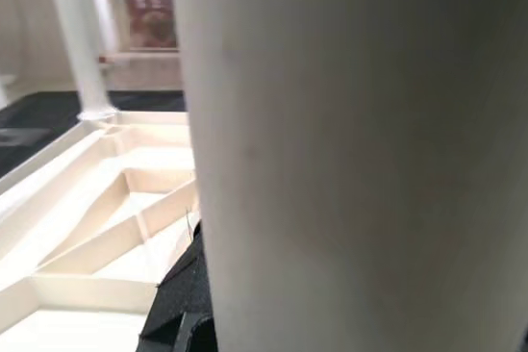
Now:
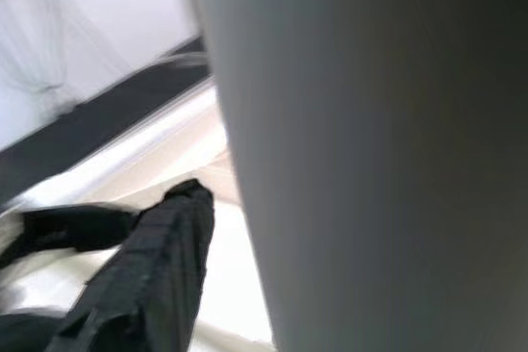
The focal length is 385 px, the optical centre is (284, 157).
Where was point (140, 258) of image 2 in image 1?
on the gripper
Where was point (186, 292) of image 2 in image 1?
on the gripper
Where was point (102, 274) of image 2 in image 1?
on the gripper
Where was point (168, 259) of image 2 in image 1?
on the gripper
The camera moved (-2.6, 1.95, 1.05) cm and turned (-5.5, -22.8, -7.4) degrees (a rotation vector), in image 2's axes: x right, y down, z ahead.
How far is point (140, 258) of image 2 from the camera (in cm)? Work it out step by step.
Same point in image 1: it moves with the camera, so can't triangulate
Estimated depth ≈ 6.8 cm
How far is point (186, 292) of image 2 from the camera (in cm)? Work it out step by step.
Same point in image 1: it moves with the camera, so can't triangulate
Estimated depth ≈ 7.5 cm
